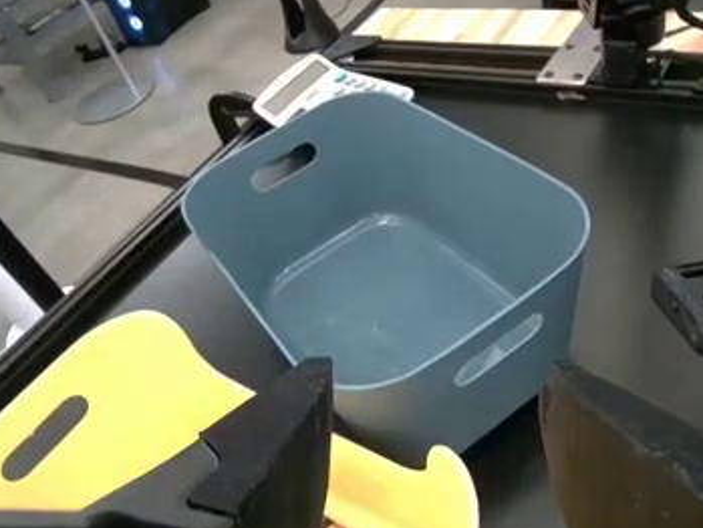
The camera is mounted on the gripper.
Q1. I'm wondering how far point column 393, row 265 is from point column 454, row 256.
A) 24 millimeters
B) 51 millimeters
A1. B

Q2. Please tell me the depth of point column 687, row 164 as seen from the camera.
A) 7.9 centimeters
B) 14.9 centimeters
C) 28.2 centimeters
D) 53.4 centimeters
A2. D

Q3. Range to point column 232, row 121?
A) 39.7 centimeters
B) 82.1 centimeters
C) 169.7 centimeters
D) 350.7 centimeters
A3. B

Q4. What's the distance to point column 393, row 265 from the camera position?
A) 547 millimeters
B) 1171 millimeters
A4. A

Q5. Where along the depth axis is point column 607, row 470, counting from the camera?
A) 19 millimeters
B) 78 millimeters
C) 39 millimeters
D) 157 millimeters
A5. B

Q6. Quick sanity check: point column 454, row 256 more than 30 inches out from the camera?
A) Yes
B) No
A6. B

